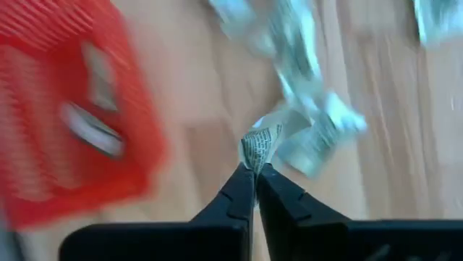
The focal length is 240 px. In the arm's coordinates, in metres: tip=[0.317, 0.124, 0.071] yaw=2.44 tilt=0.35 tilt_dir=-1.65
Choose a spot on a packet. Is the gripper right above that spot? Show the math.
Packet: pixel (438, 13)
Where the gripper would land: (270, 147)
Offset right in the picture ≈ 0.111 m
Offset up in the picture ≈ 0.094 m
Picture right, in the arm's axes = (cos(yaw), sin(yaw)) = (cos(2.44), sin(2.44)) = (-0.764, 0.645)
Picture up, in the arm's axes = (-sin(yaw), cos(yaw)) = (-0.645, -0.764)
Move = offset right × picture right + offset up × picture up = 0.111 × (-0.764, 0.645) + 0.094 × (-0.645, -0.764) = (-0.145, 0.000) m
New position = tip + move = (0.317, 0.124) + (-0.145, 0.000) = (0.172, 0.124) m
Distance to move = √((-0.145)² + 0.000²) = 0.145 m
Lined up (within 0.02 m)? 0.145 ≥ 0.02, so no
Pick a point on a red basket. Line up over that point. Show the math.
Red basket: pixel (61, 177)
Where the gripper would land: (270, 147)
Offset right in the picture ≈ -0.168 m
Offset up in the picture ≈ -0.027 m
Picture right, in the arm's axes = (cos(yaw), sin(yaw)) = (cos(2.44), sin(2.44)) = (-0.764, 0.645)
Picture up, in the arm's axes = (-sin(yaw), cos(yaw)) = (-0.645, -0.764)
Move = offset right × picture right + offset up × picture up = -0.168 × (-0.764, 0.645) + (-0.027) × (-0.645, -0.764) = (0.146, -0.088) m
New position = tip + move = (0.317, 0.124) + (0.146, -0.088) = (0.463, 0.036) m
Distance to move = √(0.146² + (-0.088)²) = 0.170 m
Lined up already (within 0.02 m)? 0.170 ≥ 0.02, so no
